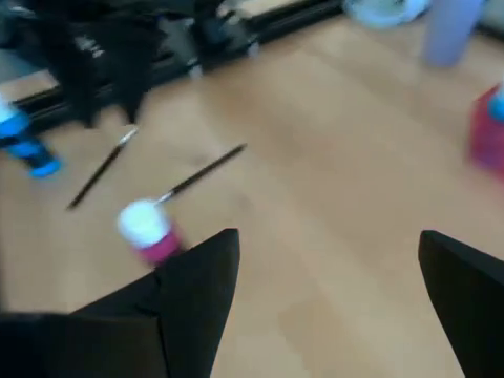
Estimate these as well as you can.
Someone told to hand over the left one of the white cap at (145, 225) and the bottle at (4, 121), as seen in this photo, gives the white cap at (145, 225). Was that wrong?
Yes.

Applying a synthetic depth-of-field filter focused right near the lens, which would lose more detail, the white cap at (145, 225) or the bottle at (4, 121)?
The bottle.

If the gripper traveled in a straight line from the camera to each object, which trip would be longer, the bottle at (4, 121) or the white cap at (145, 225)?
The bottle.

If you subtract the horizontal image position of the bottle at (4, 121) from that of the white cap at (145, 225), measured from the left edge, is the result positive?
Yes.

